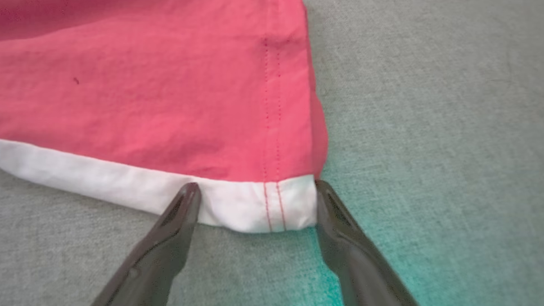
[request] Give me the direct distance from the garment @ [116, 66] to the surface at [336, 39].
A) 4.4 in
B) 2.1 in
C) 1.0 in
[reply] A
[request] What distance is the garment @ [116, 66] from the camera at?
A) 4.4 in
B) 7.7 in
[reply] A
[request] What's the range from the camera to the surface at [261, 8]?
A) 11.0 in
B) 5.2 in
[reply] B
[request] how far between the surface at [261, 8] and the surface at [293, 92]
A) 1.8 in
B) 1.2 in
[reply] A
